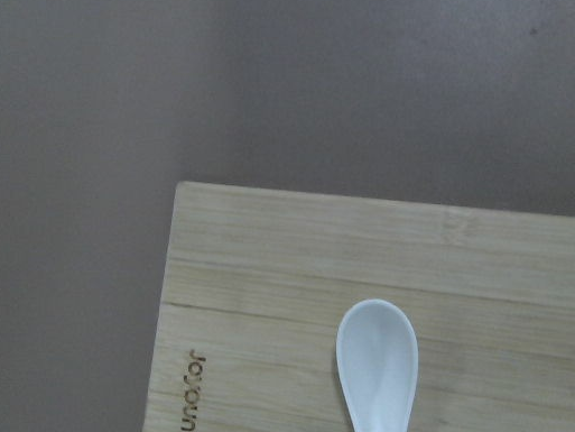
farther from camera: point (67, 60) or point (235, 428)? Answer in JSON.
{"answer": "point (67, 60)"}

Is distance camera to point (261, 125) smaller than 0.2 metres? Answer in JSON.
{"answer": false}

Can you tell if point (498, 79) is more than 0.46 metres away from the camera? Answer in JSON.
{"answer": false}

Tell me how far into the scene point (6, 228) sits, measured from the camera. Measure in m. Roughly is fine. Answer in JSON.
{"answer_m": 0.31}

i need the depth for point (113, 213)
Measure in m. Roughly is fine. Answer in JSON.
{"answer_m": 0.29}

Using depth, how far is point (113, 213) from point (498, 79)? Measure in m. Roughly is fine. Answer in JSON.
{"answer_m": 0.22}

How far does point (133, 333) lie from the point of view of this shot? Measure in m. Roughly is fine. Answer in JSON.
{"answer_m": 0.29}

